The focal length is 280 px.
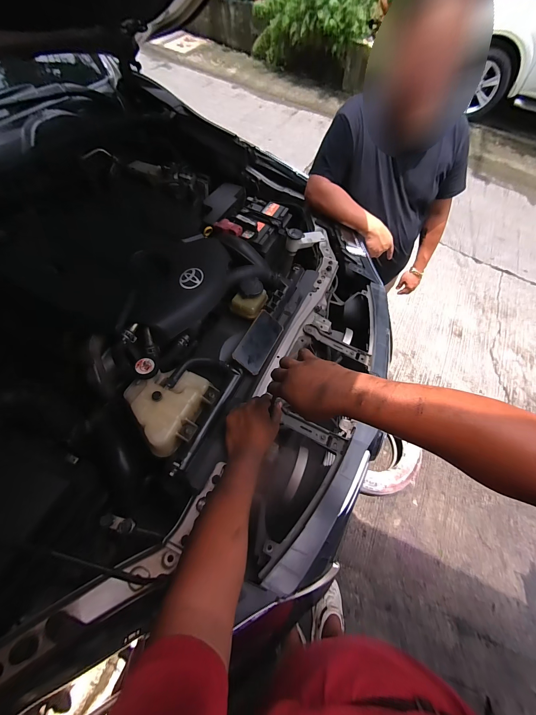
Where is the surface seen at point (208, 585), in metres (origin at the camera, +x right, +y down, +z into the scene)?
(-0.072, 0.278, 0.345)

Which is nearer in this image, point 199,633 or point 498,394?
point 199,633

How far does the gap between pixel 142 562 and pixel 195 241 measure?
74.2 cm

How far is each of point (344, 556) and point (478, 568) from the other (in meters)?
0.736

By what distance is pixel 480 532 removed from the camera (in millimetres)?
1539

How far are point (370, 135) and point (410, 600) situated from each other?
1.958m

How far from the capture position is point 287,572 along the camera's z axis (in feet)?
1.629

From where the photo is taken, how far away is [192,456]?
556 mm

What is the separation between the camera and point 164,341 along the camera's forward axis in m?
0.704

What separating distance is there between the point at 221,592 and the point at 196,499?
0.625ft

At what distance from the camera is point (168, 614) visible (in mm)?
314

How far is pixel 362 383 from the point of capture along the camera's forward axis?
1.227ft

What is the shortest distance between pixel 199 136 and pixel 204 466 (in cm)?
119.2

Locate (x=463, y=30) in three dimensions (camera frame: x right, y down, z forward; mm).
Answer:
(515, -860, 743)

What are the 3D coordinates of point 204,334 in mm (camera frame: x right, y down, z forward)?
(-186, -68, 830)

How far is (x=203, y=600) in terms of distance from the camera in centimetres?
33.2

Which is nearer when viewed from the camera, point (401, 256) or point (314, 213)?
point (314, 213)

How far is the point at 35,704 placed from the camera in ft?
1.168

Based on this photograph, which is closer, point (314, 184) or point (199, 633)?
point (199, 633)

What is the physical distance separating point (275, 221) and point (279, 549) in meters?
0.966

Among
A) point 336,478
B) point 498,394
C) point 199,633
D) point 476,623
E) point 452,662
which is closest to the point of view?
point 199,633

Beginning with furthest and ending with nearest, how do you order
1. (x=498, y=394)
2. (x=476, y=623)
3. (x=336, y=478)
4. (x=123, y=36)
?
(x=498, y=394) → (x=476, y=623) → (x=123, y=36) → (x=336, y=478)

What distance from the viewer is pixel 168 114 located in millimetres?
1027
